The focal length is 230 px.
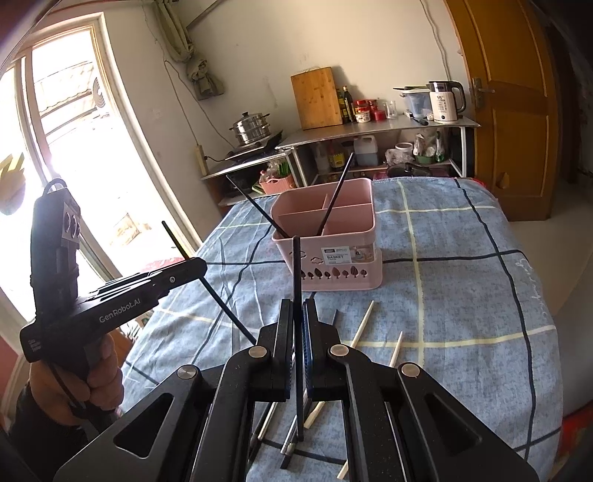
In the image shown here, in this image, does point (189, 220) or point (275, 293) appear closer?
point (275, 293)

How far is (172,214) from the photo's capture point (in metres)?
1.43

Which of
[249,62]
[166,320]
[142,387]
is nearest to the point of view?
[142,387]

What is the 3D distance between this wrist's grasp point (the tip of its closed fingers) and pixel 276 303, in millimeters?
254

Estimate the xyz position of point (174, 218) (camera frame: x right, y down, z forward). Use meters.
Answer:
(-0.856, -0.214, 1.457)

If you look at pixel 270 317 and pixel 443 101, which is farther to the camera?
pixel 443 101

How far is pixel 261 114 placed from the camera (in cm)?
136.8

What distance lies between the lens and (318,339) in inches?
3.47

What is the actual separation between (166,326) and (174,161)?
1.31 m

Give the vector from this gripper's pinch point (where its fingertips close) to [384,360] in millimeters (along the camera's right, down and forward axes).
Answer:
(110, 101, 113)

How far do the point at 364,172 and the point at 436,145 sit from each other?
0.58m

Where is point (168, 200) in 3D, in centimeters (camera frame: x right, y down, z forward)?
(-88.3, -34.1, 138.8)

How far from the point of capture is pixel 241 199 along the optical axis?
163.6 centimetres

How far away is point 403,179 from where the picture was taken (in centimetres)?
55.1

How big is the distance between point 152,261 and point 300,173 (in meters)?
2.12

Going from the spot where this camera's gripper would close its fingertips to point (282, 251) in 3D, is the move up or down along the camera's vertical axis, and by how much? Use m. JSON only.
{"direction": "up", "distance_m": 0.033}

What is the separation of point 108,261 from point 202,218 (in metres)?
0.78

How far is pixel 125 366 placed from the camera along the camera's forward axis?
1.136 ft

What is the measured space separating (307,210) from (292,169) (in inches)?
41.29

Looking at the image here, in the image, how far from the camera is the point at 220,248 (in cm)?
57.6

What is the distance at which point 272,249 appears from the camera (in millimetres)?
496

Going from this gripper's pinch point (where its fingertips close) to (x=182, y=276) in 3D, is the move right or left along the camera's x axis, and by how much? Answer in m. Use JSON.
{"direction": "left", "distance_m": 0.099}

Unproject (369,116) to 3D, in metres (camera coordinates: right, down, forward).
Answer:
(0.489, -0.871, 1.264)

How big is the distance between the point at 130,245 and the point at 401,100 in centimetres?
423.2

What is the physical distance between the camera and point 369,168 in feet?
4.83

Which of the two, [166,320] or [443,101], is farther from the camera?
[443,101]

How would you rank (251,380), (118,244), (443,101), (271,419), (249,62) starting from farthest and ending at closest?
(118,244) > (249,62) > (443,101) > (271,419) > (251,380)
